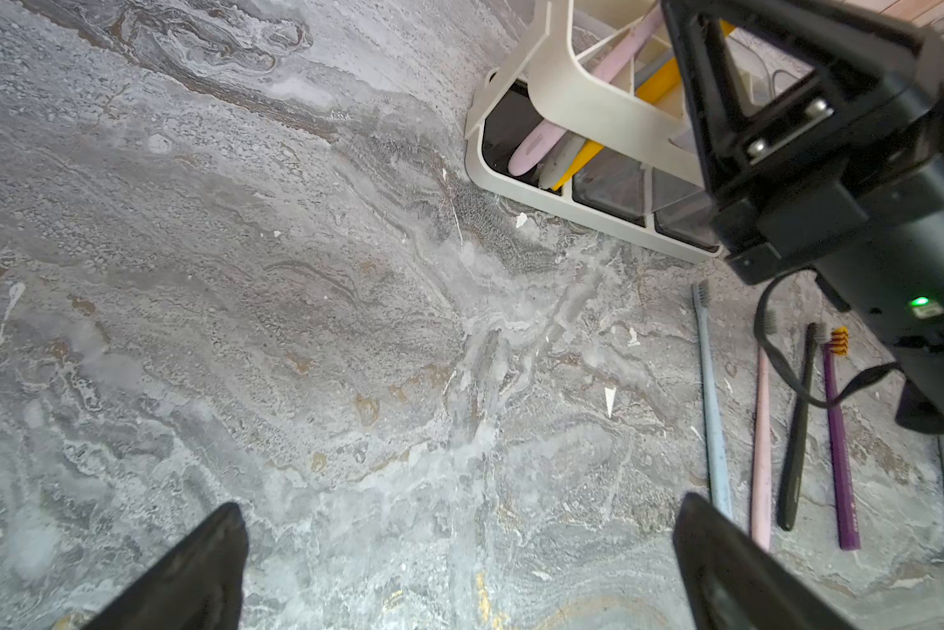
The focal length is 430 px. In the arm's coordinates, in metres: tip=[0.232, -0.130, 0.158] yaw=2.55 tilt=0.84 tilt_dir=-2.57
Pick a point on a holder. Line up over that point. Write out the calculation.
Holder: pixel (589, 94)
Spot straight below the gripper: (345, 453)
Error right in the picture ≈ 0.084 m
Error up in the picture ≈ 0.153 m
Picture right, in the arm's axes = (cos(yaw), sin(yaw)) = (cos(2.55), sin(2.55)) = (-0.830, 0.558)
Picture up, in the arm's axes = (-sin(yaw), cos(yaw)) = (-0.558, -0.830)
Move = error right × picture right + error up × picture up = 0.084 × (-0.830, 0.558) + 0.153 × (-0.558, -0.830) = (-0.155, -0.080) m
New position = tip + move = (0.232, -0.130) + (-0.155, -0.080) = (0.077, -0.210) m
Distance to move = √((-0.155)² + (-0.080)²) = 0.174 m
Lined up to begin with (within 0.02 m)? 0.174 ≥ 0.02, so no
